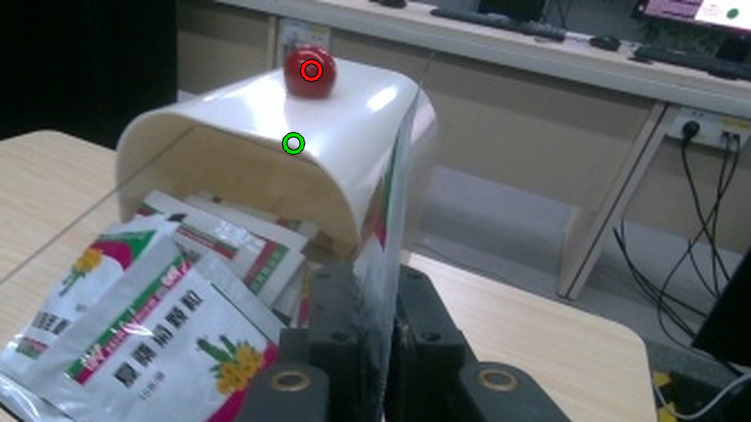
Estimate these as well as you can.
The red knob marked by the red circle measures 2.6 cm across.
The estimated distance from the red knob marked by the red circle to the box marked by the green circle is 7.2 cm.
